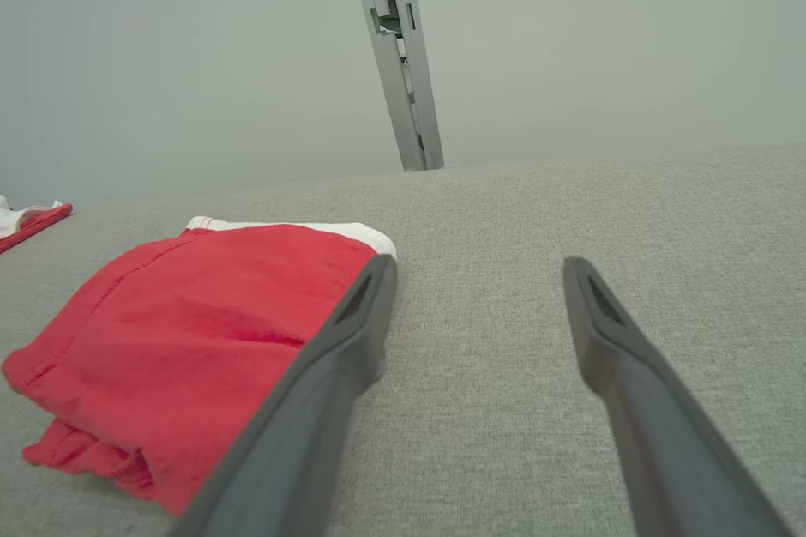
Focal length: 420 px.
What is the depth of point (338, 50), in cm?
66.2
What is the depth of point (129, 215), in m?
0.448
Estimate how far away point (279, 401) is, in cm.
6.7
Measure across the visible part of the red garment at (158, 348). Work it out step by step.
Real size: about 14.0 cm
Edge pixels: (67, 471), (248, 228)
Apparent size = sqrt((248 - 67)^2 + (471 - 228)^2) = 303 px
